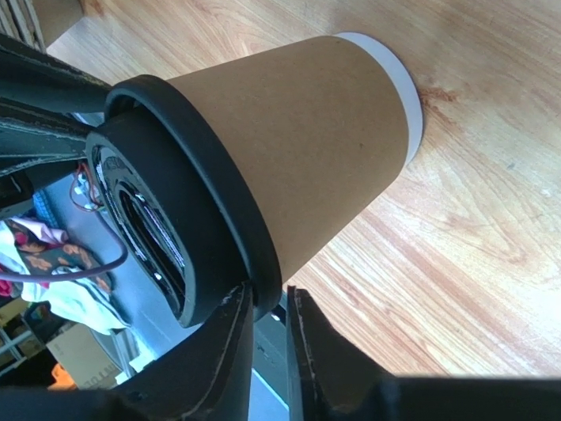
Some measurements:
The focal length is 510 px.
Depth-wise, point column 454, row 20 or point column 123, row 345: which comes first?
Should be point column 454, row 20.
Which sits closer to the camera, point column 293, row 32 or the tapered kraft-paper takeout coffee located at column 305, row 132, in this frame?
Pretty sure it's the tapered kraft-paper takeout coffee located at column 305, row 132.
Depth reading at point column 239, row 124?
It's about 15.4 centimeters away.
Estimate, in the real 3D scene, the distance from point column 123, row 345 to the tapered kraft-paper takeout coffee located at column 305, row 132.
88.2 centimeters
